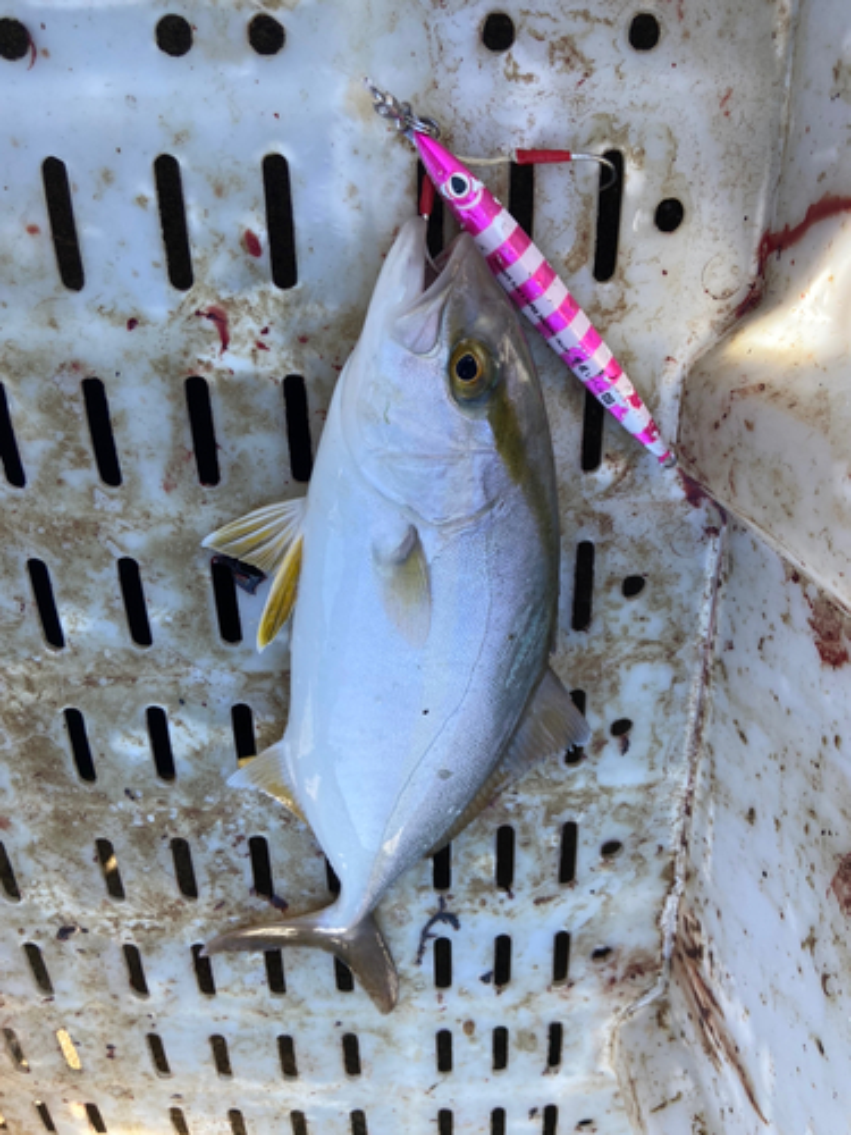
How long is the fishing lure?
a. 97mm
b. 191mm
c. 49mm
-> b.
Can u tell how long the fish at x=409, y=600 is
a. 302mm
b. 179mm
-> a.
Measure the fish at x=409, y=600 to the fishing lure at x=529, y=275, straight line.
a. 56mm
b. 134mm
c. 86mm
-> b.
